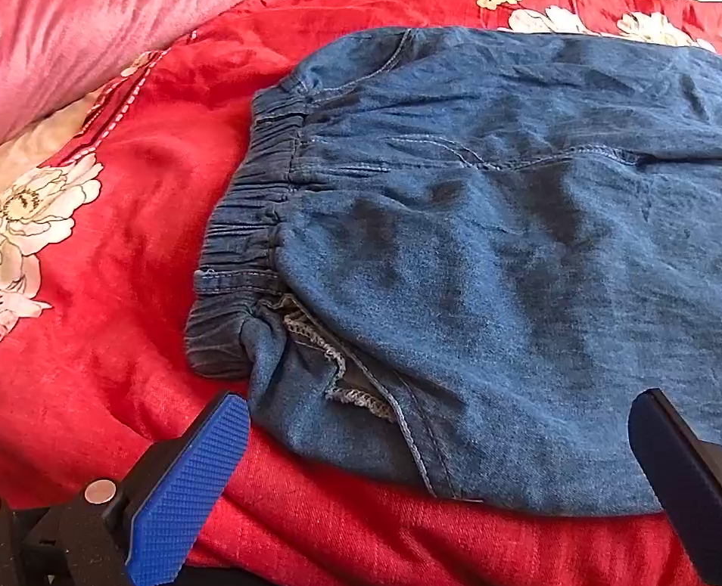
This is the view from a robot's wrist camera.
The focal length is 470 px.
### How far apart are point (200, 504) and point (621, 284) in real space, point to point?
174 millimetres

### What's the spatial distance between point (243, 171) and point (283, 94)?
81 millimetres

### Say how far point (440, 226) is from point (355, 72).
175 millimetres

### From the camera, how far is point (621, 284)?
174 millimetres

### Is point (200, 504) nearer to the camera than point (243, 171), or the other way round?
point (200, 504)

### Quick one: point (283, 94) nearer the lens than point (484, 249)? Answer yes or no.
no

### How far does point (440, 226) lie from the point of view of this shot?
185 millimetres

### distance from camera to point (355, 72)?
301 millimetres

